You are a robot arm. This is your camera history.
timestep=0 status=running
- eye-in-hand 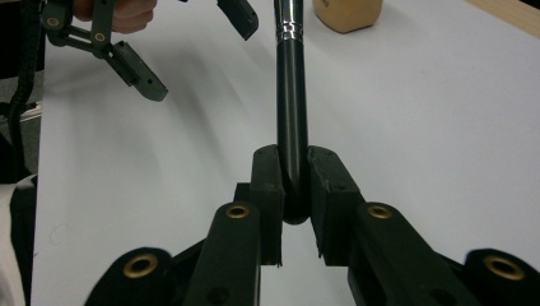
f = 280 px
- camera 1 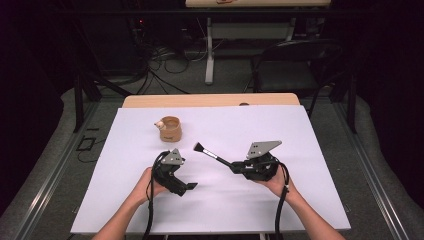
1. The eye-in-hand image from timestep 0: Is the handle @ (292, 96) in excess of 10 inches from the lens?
No
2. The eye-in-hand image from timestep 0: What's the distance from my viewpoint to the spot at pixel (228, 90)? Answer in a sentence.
I'd estimate 10.5 inches.
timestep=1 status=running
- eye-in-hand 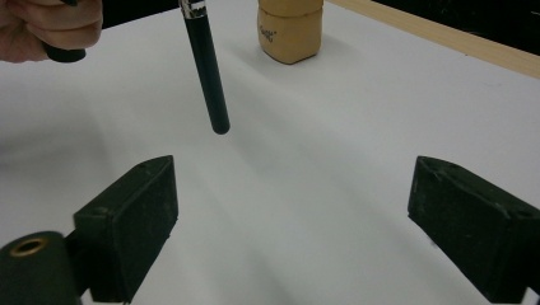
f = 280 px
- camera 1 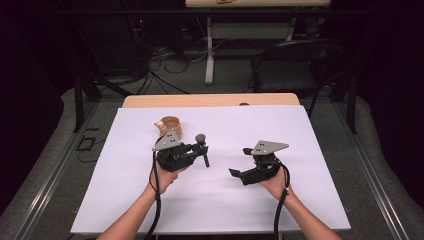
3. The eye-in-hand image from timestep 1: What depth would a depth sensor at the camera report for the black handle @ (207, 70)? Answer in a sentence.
I'd say 6.0 inches.
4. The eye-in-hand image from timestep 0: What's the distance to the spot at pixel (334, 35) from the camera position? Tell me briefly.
Roughly 12.2 inches from the viewpoint.
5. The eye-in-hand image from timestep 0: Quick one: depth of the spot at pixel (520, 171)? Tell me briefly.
Estimated at 7.8 inches.
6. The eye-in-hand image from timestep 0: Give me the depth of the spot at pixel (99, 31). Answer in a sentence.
The depth is 6.7 inches.
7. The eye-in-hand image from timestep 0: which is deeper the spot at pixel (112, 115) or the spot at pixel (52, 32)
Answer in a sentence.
The farther one is the spot at pixel (112, 115).
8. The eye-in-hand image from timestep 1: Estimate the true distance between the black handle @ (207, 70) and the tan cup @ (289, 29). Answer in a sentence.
They're about 7.3 inches apart.
